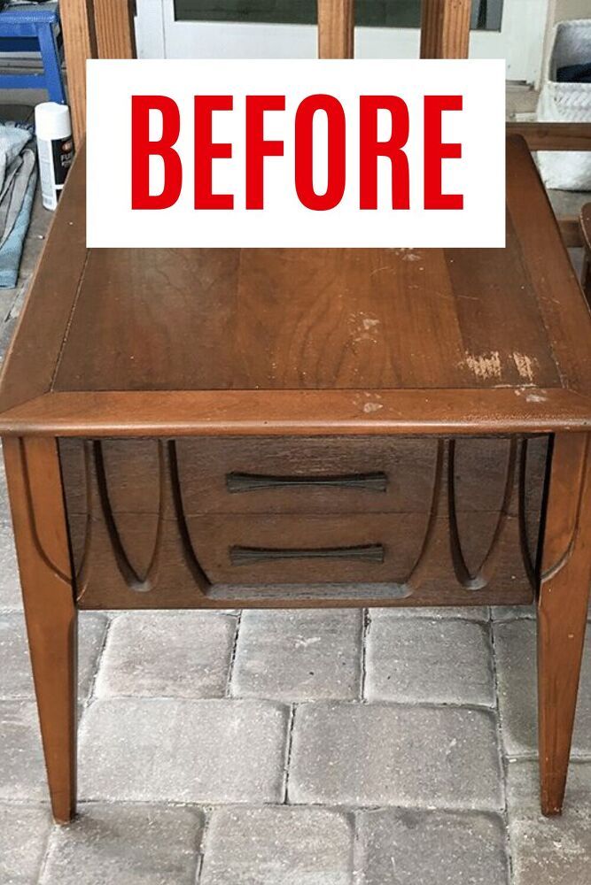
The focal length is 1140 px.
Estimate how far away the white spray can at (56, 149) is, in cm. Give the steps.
Opposite edges: (44, 102), (55, 209)
Physical size ≈ 22.3 cm
Size in pixels = sqrt((55 - 44)^2 + (209 - 102)^2) = 108 px
Distance = focal length * physical size / size in pixels = 1140 * 22.3 / 108 = 235.4 cm
